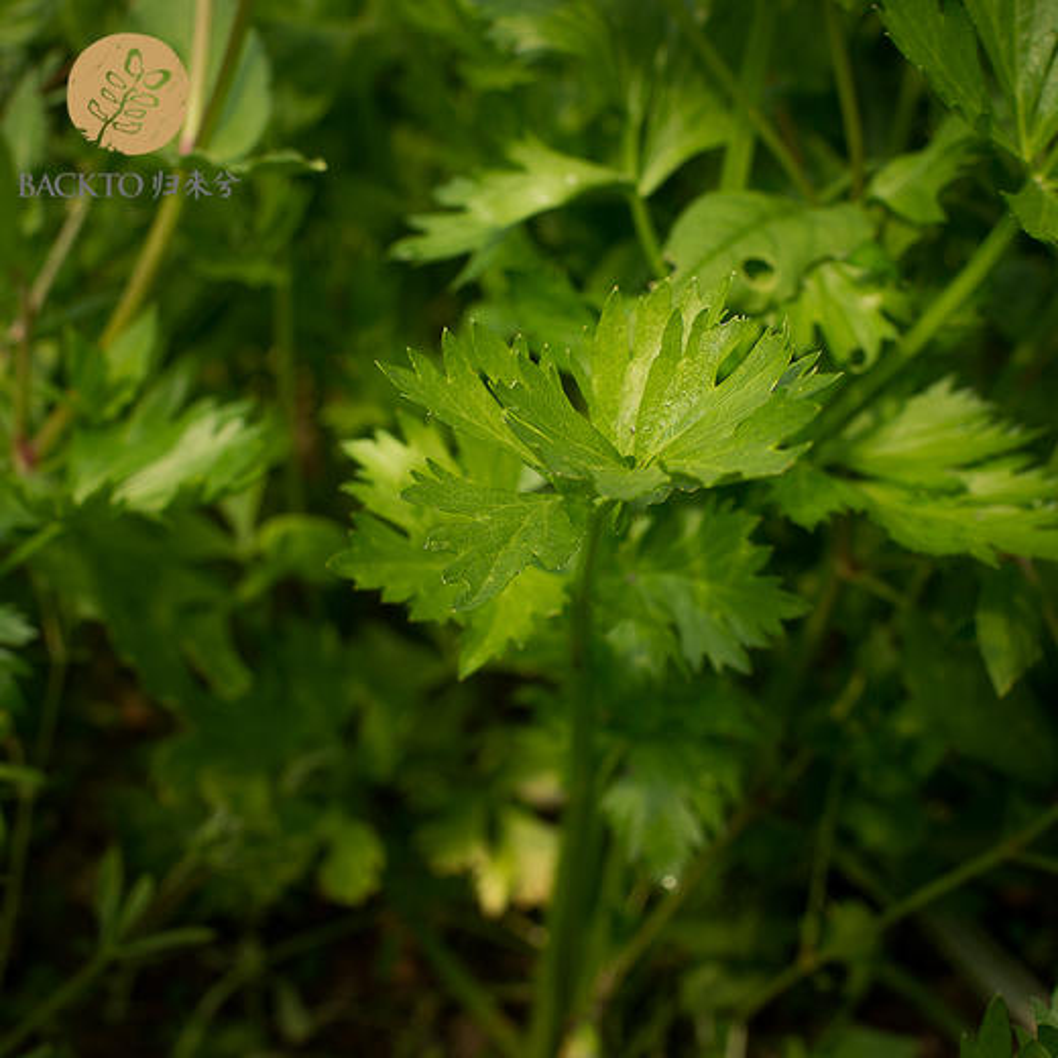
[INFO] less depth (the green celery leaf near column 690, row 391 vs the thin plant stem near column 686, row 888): The green celery leaf
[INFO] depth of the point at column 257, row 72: 33.2 centimetres
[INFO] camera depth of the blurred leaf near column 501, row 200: 30.5 centimetres
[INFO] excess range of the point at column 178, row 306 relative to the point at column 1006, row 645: 12.7 centimetres
